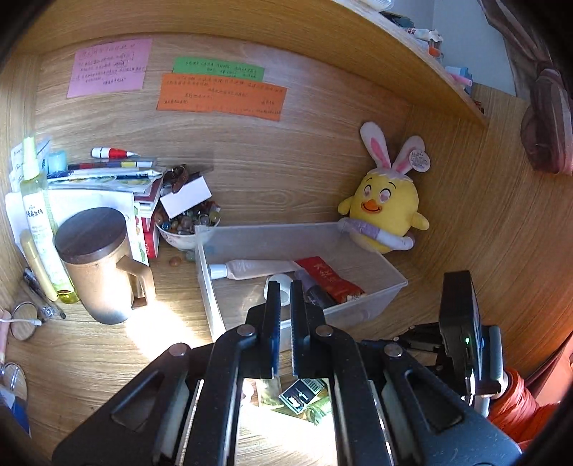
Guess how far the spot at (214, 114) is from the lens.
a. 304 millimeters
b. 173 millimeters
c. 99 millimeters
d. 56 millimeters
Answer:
a.
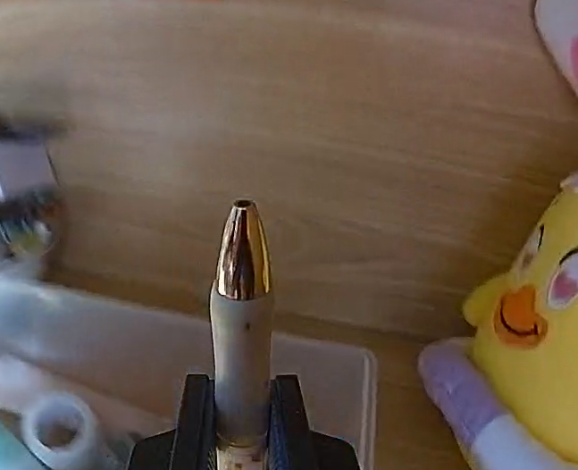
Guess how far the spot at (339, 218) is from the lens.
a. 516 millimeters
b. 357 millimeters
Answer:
b.
